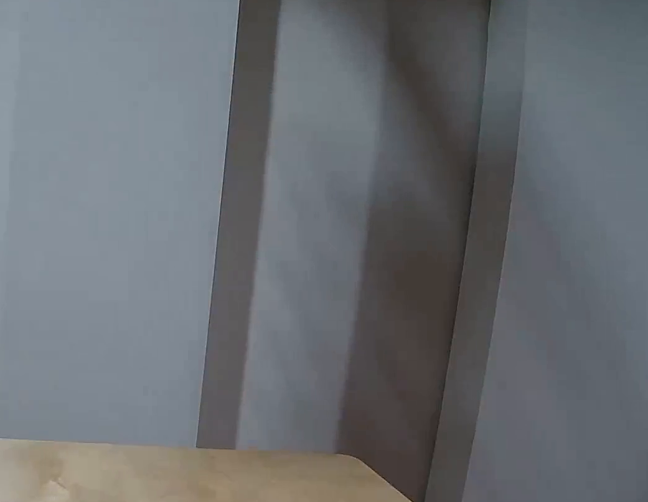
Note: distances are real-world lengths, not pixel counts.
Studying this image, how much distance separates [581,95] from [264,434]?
1.297 m

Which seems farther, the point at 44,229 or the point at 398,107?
the point at 398,107

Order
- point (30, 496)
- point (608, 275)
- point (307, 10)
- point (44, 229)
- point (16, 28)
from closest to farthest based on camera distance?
point (30, 496), point (44, 229), point (16, 28), point (307, 10), point (608, 275)

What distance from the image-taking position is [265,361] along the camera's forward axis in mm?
1703

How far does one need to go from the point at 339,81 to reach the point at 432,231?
0.502m

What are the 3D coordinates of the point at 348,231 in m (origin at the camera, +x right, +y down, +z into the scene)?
(0.078, -0.059, 1.793)

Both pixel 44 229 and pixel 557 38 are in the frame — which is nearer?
pixel 44 229

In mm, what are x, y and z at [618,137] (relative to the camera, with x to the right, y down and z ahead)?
(849, -335, 1893)

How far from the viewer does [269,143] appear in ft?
5.596

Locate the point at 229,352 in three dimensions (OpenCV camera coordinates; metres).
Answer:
(-0.244, 0.270, 1.663)

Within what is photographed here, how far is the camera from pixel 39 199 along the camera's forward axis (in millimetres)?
1309

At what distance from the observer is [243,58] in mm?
1680

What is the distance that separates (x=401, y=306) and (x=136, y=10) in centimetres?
107.3

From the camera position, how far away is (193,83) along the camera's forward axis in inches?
56.56

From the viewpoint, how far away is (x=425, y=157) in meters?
1.880

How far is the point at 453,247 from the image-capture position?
1.918 metres

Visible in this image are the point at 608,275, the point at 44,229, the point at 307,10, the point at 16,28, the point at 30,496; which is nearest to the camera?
the point at 30,496

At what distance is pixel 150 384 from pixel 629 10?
174.6 centimetres

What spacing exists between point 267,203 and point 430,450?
2.990 ft

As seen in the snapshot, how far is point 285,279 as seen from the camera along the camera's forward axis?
5.657ft

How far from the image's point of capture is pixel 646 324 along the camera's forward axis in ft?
6.368

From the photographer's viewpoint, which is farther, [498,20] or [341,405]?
[498,20]

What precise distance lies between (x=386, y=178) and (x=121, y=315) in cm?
86.5
